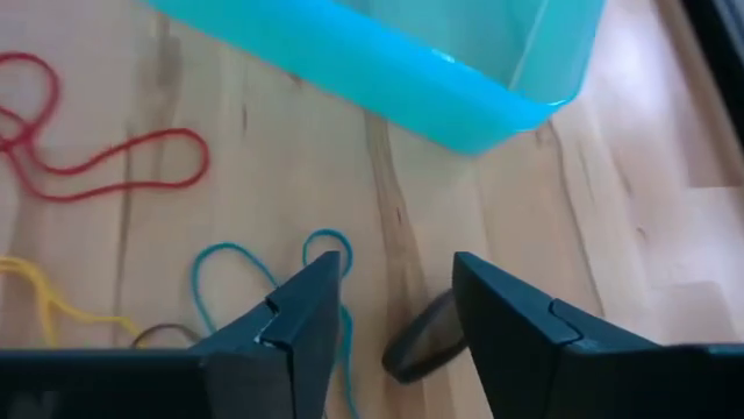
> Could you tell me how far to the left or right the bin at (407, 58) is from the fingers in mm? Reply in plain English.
The left-right offset of the bin at (407, 58) with respect to the end effector is 4 mm right.
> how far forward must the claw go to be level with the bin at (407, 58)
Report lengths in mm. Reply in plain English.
Along the gripper's pointing direction, the bin at (407, 58) lies ahead of the fingertips by 68 mm.
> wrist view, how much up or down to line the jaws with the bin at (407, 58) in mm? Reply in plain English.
Looking through the wrist camera, the vertical separation between the gripper's forward line and the bin at (407, 58) is 58 mm up.
